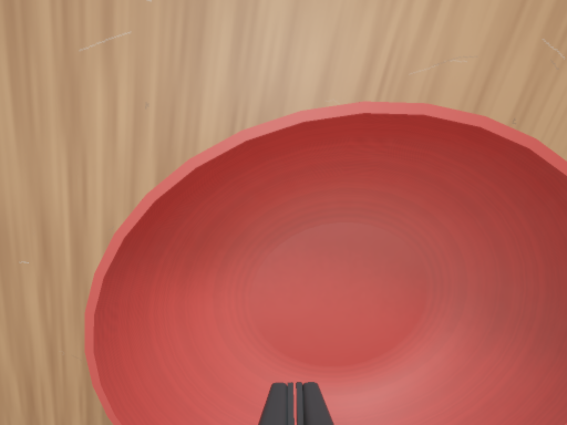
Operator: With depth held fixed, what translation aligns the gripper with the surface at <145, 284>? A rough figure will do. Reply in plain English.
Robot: To face the surface at <145, 284> head-on, the hand should translate 55 mm to the left and 12 mm up.
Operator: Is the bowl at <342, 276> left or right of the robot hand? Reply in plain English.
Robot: The side of the gripper that the bowl at <342, 276> is on is the right.
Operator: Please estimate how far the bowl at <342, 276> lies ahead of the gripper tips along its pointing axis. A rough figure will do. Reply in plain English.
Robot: Ignoring sideways offset, the bowl at <342, 276> is ahead of the fingertips along the approach axis by 63 mm.
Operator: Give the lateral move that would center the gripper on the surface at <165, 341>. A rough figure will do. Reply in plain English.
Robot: Taken left-right from the claw, the surface at <165, 341> is located 53 mm to the left.
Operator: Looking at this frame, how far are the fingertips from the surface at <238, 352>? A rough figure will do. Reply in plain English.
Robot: Measured from the fingertips, the surface at <238, 352> is 76 mm away.
